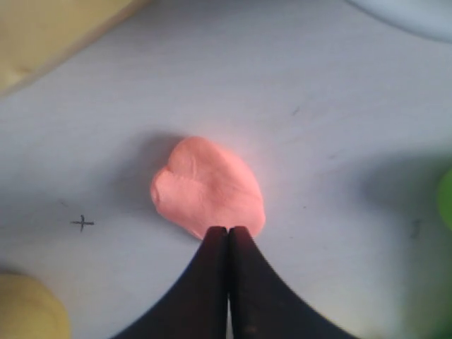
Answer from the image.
Query: pointing at the cheese wedge near <43, 32>: required horizontal and vertical move
In cm, please.
Result: left by 5.2, up by 7.2
